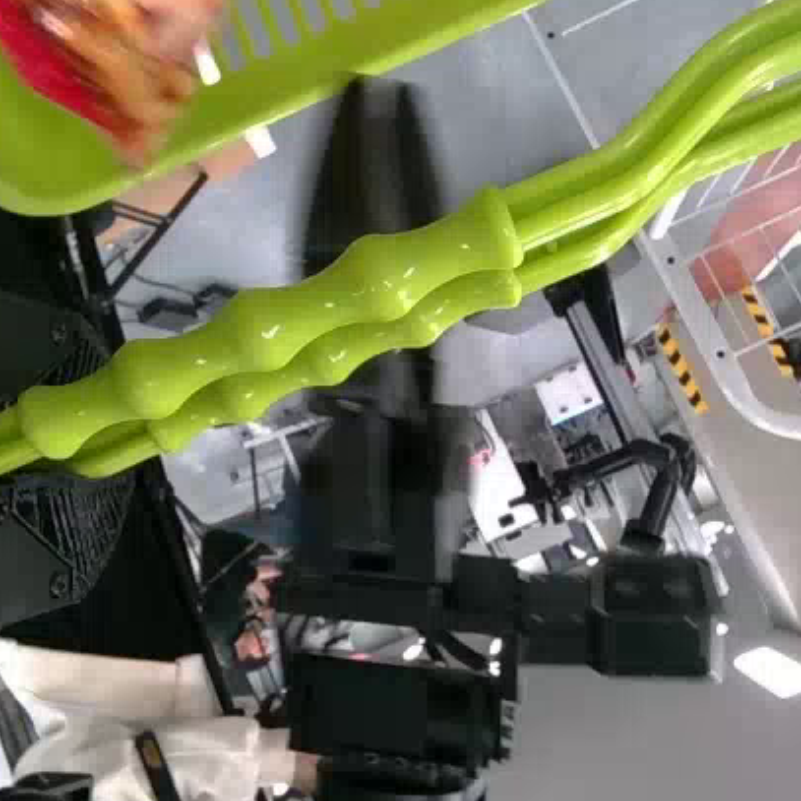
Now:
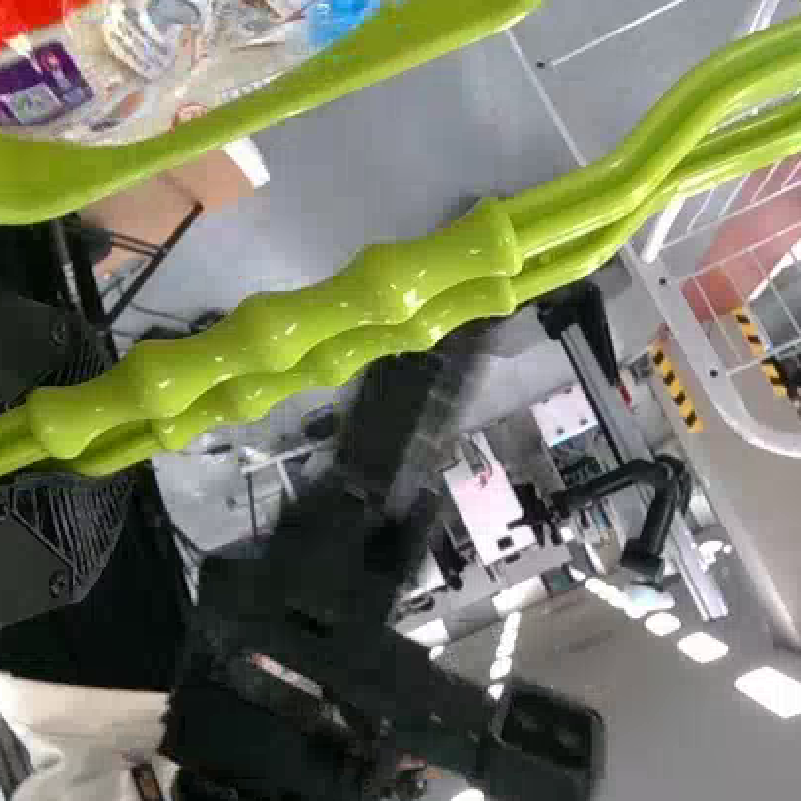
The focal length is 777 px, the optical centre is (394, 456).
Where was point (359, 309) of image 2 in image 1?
moved
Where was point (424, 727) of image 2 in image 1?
moved
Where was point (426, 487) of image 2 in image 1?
moved
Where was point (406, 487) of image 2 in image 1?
moved
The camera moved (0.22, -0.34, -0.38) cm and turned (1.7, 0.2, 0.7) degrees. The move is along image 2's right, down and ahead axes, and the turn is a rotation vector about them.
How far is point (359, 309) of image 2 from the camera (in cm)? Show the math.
In image 1: it moved, so can't triangulate
Depth by eye ~ 13.8 cm
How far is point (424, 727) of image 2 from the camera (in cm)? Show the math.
In image 1: it moved, so can't triangulate
Depth by eye ~ 25.9 cm
